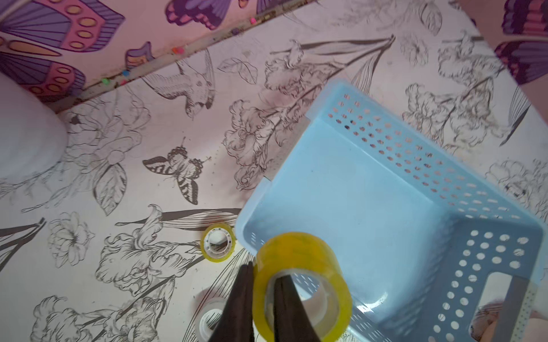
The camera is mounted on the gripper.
How do the point at (310, 309) and the point at (225, 171) compare, which is closer to the camera?
1: the point at (310, 309)
2: the point at (225, 171)
Answer:
1
The point at (242, 314) and the point at (491, 162): which is further from the camera?
1: the point at (491, 162)
2: the point at (242, 314)
Answer:
1
What depth would a depth sensor at the camera report for the point at (455, 235)?
1: 14 cm
2: 29 cm
Answer:
2
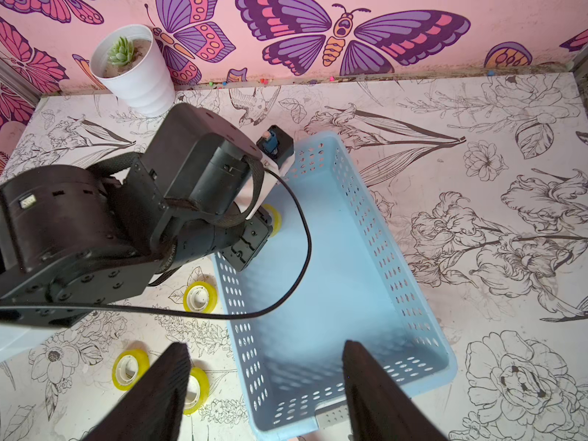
How do the point at (129, 38) and the point at (149, 188) compare, which is closer to the camera?
1: the point at (149, 188)
2: the point at (129, 38)
Answer:
1
The point at (38, 157) and the point at (105, 263): which is further from the camera?
1: the point at (38, 157)
2: the point at (105, 263)
Answer:
1
What depth would a depth sensor at the camera report for the point at (52, 102)?
1: 56 cm
2: 26 cm
Answer:
1
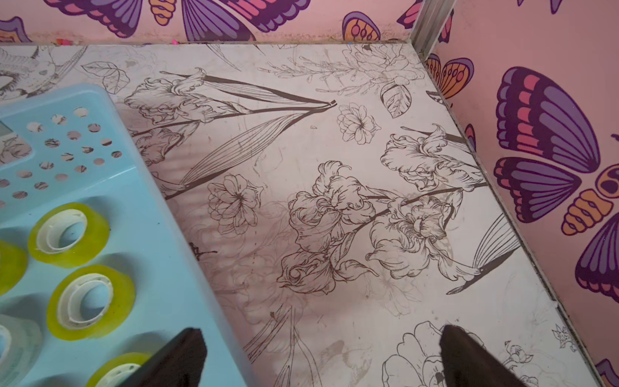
The point at (226, 143) and the point at (361, 305): which is further from the camera?
1: the point at (226, 143)
2: the point at (361, 305)
Answer:
1
What depth would a depth sensor at the camera report for the point at (268, 194)?
1: 27 cm
2: 55 cm
3: 114 cm
Answer:
1
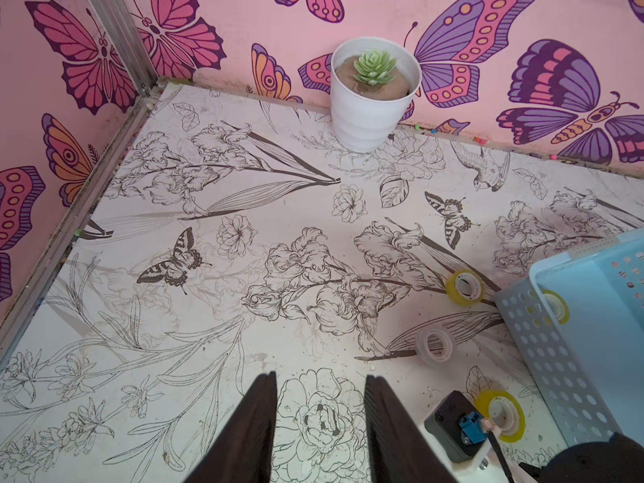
The point at (475, 447) and the point at (418, 144): which is further from the camera?
1: the point at (475, 447)
2: the point at (418, 144)
Answer:
2
What depth would a depth sensor at the camera report for the point at (273, 189)?
1: 22 cm
2: 42 cm
Answer:
2
